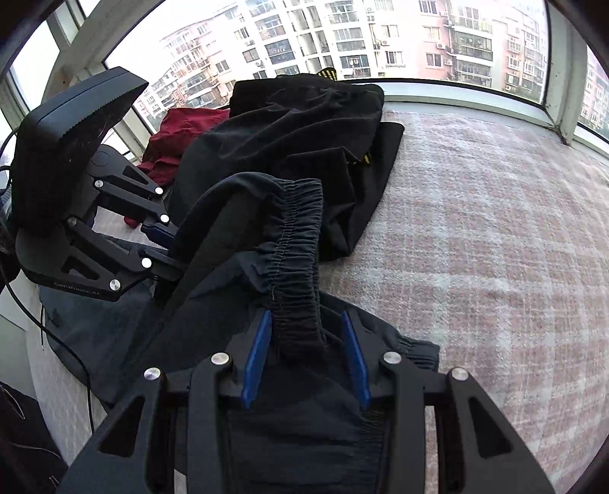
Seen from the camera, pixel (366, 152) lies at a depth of 20 centimeters.
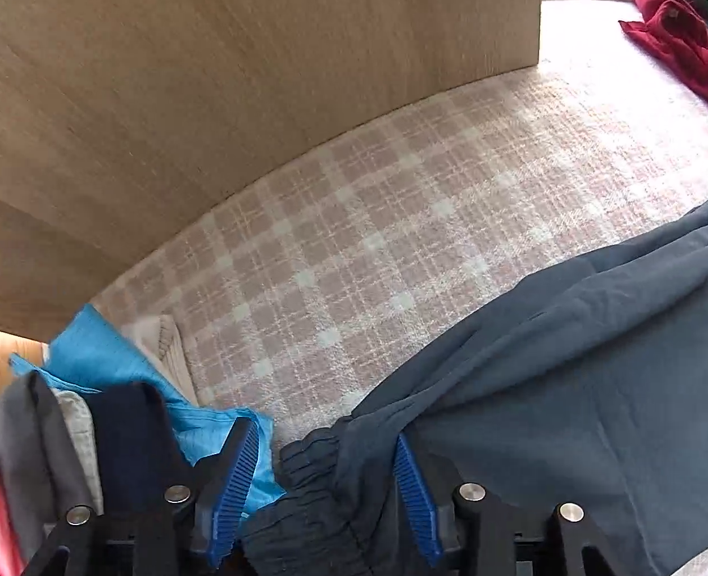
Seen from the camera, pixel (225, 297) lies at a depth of 23 centimeters.
